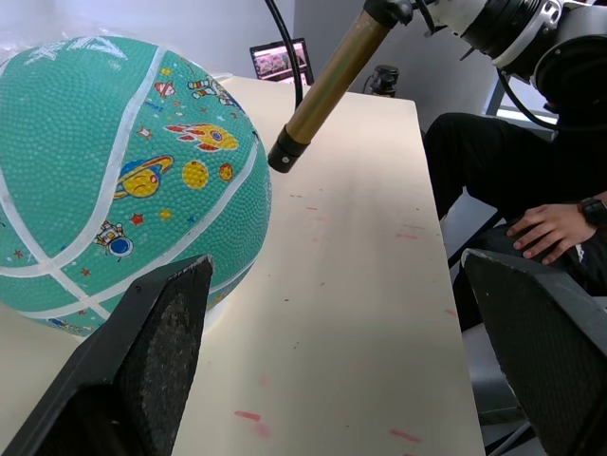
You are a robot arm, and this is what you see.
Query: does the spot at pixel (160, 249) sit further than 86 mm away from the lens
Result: Yes
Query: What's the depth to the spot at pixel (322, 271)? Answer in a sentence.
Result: The spot at pixel (322, 271) is at a depth of 310 mm.
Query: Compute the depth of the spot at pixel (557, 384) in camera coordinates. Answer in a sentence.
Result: The estimated depth of the spot at pixel (557, 384) from the camera is 66 mm.
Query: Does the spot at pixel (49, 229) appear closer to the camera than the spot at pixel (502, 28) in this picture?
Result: Yes
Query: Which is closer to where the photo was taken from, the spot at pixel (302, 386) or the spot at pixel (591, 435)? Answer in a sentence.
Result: The spot at pixel (302, 386) and the spot at pixel (591, 435) differ in depth, and the closer of them is the spot at pixel (591, 435).
